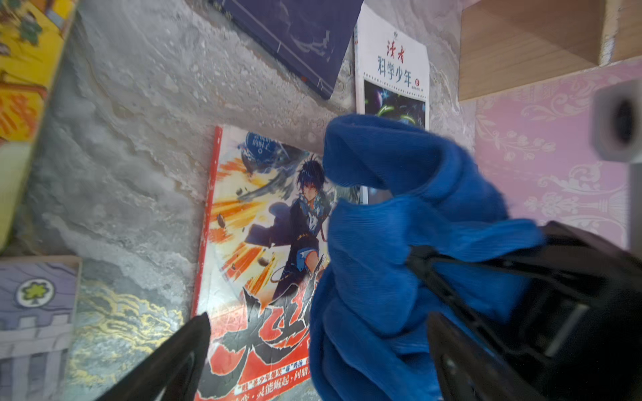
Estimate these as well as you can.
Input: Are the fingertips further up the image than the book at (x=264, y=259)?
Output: No.
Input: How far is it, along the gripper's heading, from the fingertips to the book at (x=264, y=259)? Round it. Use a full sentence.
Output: Looking down the gripper's axis, the fingertips are behind the book at (x=264, y=259) by 0.08 m.
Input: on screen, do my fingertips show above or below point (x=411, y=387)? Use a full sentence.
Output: In the image, the fingertips are above point (x=411, y=387).
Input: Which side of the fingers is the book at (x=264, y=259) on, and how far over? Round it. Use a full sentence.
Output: The arm's lateral step to align the jaws with the book at (x=264, y=259) is 0.05 m left.
